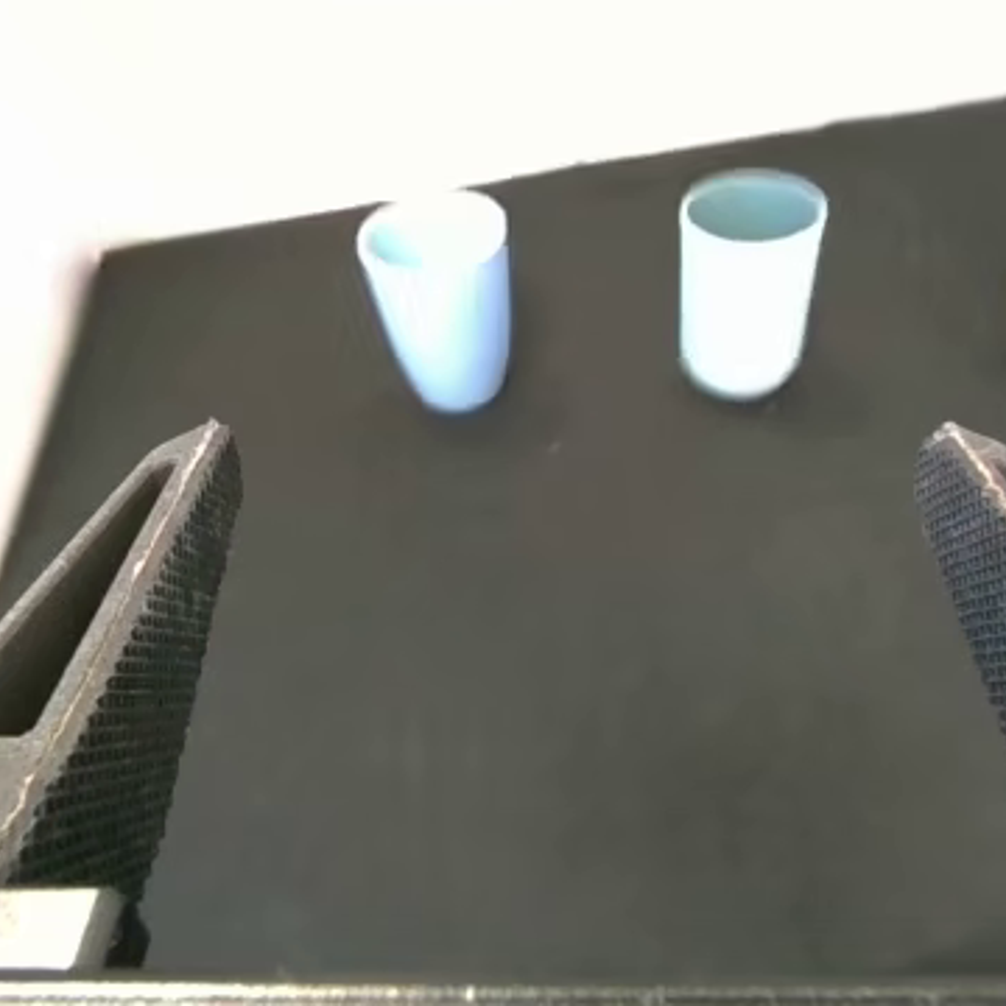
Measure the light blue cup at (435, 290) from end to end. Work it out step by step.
Real size ≈ 11.9 cm
Edges: (429, 195), (444, 413)
Size in the image = √((444 - 429)² + (413 - 195)²) = 219 px
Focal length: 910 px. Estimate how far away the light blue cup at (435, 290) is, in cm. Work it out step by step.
Distance from the camera = focal length × real size / size in the image = 910 × 11.9 / 219 = 49.4 cm
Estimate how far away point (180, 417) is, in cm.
56.8
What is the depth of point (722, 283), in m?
0.443
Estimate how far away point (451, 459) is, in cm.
50.4
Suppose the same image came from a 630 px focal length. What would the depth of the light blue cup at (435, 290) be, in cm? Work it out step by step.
Distance from the camera = focal length × real size / size in the image = 630 × 11.9 / 219 = 34.2 cm
